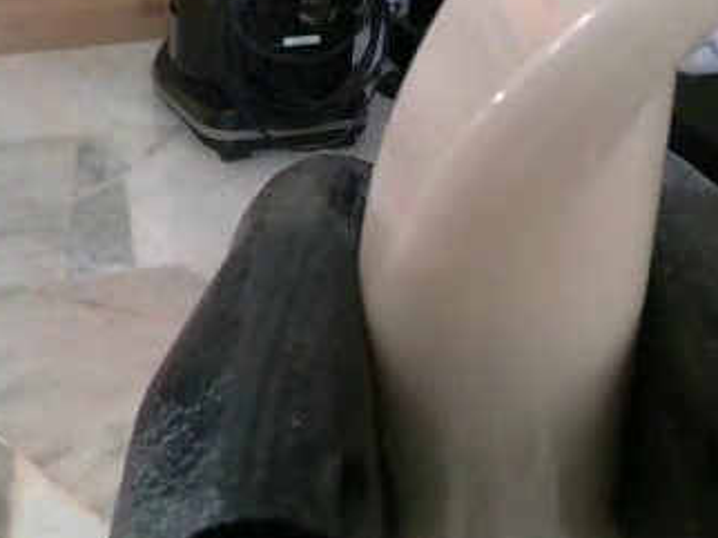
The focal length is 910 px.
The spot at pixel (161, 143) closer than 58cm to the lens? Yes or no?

no

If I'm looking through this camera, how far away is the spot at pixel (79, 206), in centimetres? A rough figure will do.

120

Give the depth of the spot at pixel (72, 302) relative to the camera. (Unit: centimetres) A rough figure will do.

107

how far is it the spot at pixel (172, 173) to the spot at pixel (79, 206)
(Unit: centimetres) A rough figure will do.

14

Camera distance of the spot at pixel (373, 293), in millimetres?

65

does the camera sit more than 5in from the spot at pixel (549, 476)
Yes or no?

no

